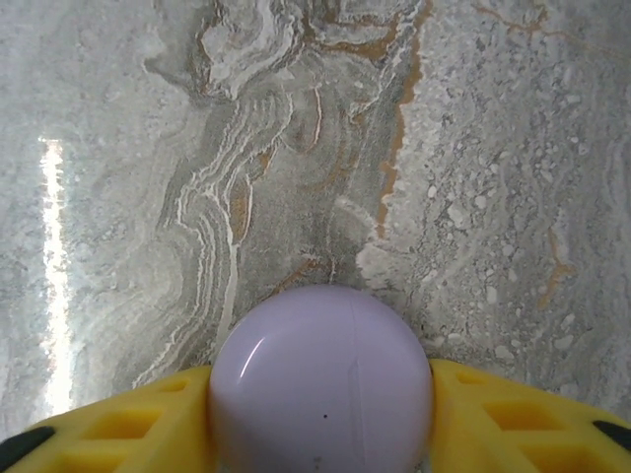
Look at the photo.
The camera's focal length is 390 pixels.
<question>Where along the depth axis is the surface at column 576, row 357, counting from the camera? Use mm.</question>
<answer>approx. 102 millimeters</answer>
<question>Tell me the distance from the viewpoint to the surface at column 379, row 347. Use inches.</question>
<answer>approx. 3.2 inches</answer>
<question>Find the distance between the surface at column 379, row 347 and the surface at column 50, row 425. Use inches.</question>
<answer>approx. 2.4 inches</answer>
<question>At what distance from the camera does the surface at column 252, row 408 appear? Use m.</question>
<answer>approx. 0.078 meters</answer>
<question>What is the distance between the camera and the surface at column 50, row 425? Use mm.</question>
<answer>approx. 65 millimeters</answer>
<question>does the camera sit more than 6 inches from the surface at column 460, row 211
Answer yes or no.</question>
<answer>no</answer>
